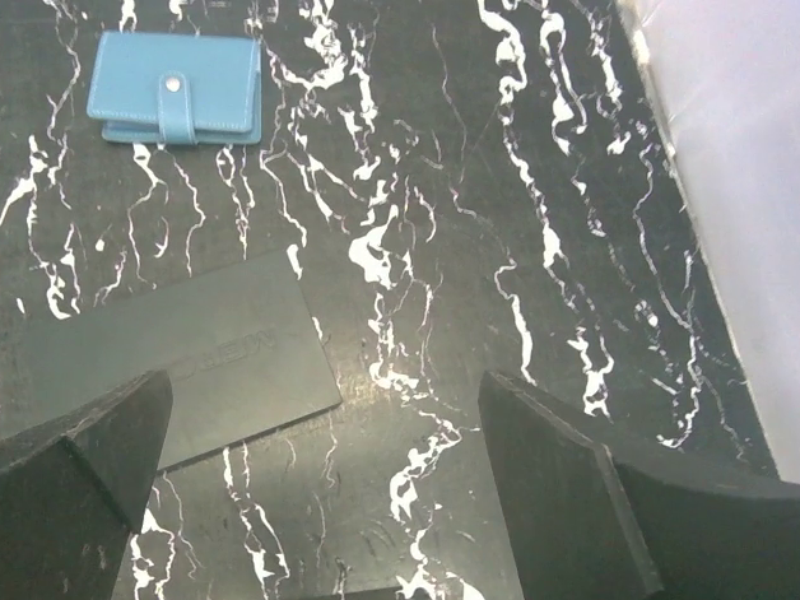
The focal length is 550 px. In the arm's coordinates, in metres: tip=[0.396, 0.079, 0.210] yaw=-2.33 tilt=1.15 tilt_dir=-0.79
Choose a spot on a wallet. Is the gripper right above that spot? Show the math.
Wallet: at (177, 82)
Going straight down, the gripper lands at: (296, 428)
Gap right in the picture ~ -0.078 m
Gap up in the picture ~ 0.219 m
Picture right, in the arm's axes = (cos(yaw), sin(yaw)) = (cos(-2.33), sin(-2.33)) = (-0.688, -0.725)
Picture up, in the arm's axes = (-sin(yaw), cos(yaw)) = (0.725, -0.688)
Move = gap right * picture right + gap up * picture up = -0.078 * (-0.688, -0.725) + 0.219 * (0.725, -0.688) = (0.212, -0.094) m
Target = tip + move = (0.396, 0.079) + (0.212, -0.094) = (0.608, -0.015) m
Distance to move = sqrt(0.212**2 + (-0.094)**2) = 0.232 m
Lined up (within 0.02 m)? 0.232 >= 0.02, so no
